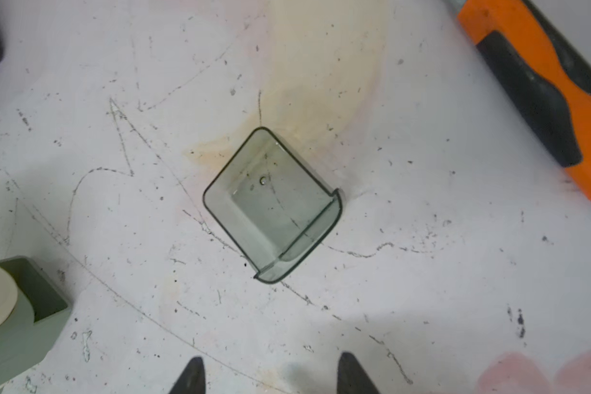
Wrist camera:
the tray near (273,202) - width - 68mm
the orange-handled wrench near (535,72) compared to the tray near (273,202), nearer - the orange-handled wrench
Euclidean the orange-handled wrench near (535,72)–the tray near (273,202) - 129mm
